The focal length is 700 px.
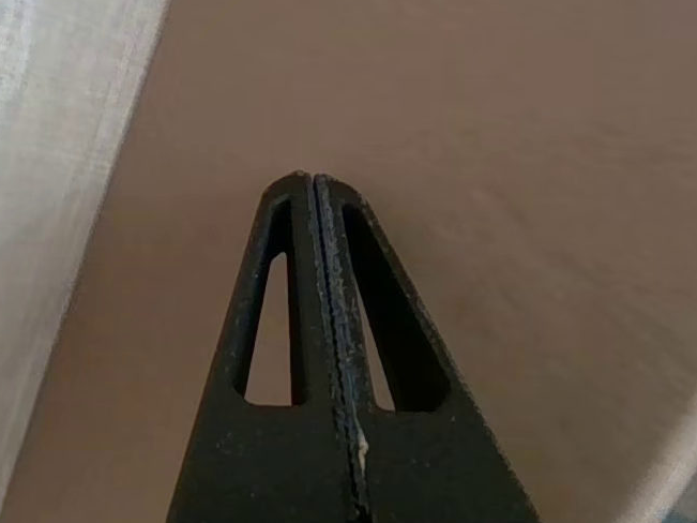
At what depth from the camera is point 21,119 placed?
5.60 inches

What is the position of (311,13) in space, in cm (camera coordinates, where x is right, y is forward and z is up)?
(-0.7, 12.9, 4.7)

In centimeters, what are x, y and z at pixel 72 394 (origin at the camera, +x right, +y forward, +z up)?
(-7.3, 17.7, -3.5)

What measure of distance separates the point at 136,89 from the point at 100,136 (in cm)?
1.5

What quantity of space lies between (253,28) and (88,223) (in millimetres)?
69

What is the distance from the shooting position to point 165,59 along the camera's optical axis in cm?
15.8

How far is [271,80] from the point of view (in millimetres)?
135

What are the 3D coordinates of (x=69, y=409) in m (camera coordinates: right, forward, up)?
(-0.075, 0.178, -0.040)

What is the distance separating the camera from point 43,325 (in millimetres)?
174

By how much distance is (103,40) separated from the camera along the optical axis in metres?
0.15

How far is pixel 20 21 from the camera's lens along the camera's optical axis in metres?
0.13

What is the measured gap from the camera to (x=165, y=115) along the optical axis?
15.7 centimetres

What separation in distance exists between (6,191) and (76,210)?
0.83 inches

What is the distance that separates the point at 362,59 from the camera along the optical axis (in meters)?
0.12

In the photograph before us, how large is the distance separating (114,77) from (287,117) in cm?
5.1

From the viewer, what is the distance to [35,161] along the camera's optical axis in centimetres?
15.0
